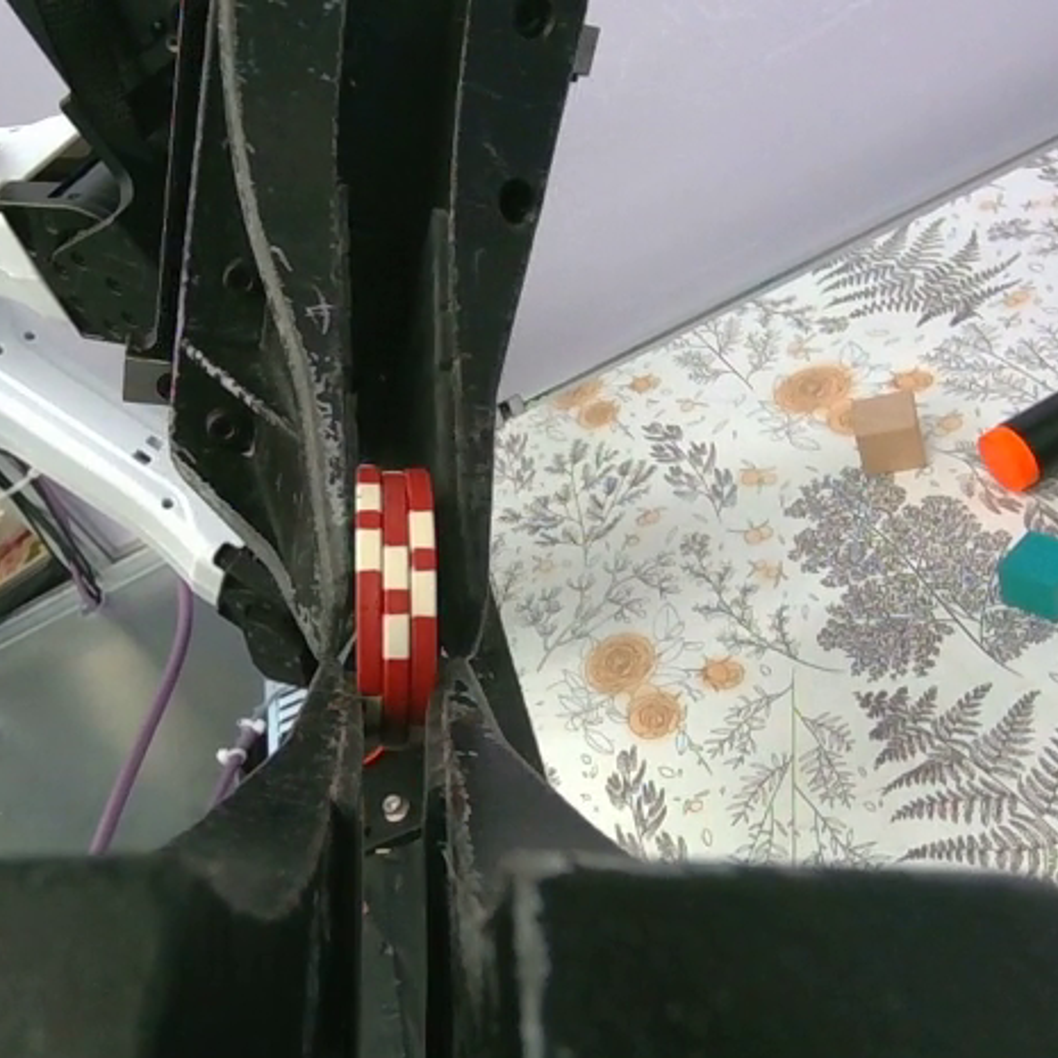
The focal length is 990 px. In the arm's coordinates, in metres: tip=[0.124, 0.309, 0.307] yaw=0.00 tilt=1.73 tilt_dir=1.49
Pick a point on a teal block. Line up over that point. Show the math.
Teal block: at (1047, 563)
Where the gripper would land: (397, 678)
Error right in the picture ≈ 0.171 m
Error up in the picture ≈ 0.217 m
Picture right, in the arm's axes = (cos(yaw), sin(yaw)) = (cos(0.00), sin(0.00)) = (1.000, 0.000)
Picture up, in the arm's axes = (-sin(yaw), cos(yaw)) = (0.000, 1.000)
Move = error right · picture right + error up · picture up = 0.171 · (1.000, 0.000) + 0.217 · (0.000, 1.000) = (0.171, 0.217) m
Target = tip + move = (0.124, 0.309) + (0.171, 0.217) = (0.295, 0.526) m
Length of the move = √(0.171² + 0.217²) = 0.276 m
Already lined up (within 0.02 m)? 0.276 ≥ 0.02, so no
